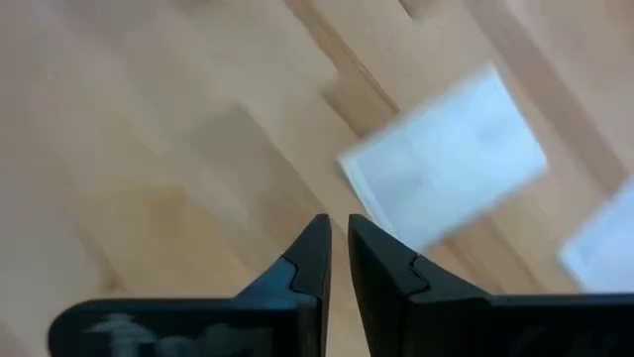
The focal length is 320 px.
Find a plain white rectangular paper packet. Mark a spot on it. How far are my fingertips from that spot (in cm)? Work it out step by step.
Where the fingertips would meet: pixel (347, 233), depth ≈ 10.9 cm
Plain white rectangular paper packet: pixel (432, 172), depth ≈ 14.5 cm
Forward = object depth - fingertip depth = 14.5 - 10.9 = 3.6 cm
Right of the fingertips ≈ 4.2 cm
Down from the fingertips ≈ -2.1 cm
Straight-line distance = sqrt(forward^2 + right^2 + down^2) = sqrt(3.6^2 + 4.2^2 + (-2.1)^2) = 5.9 cm
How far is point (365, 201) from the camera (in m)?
0.143
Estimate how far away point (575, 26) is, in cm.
15.2
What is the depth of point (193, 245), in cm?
13.6
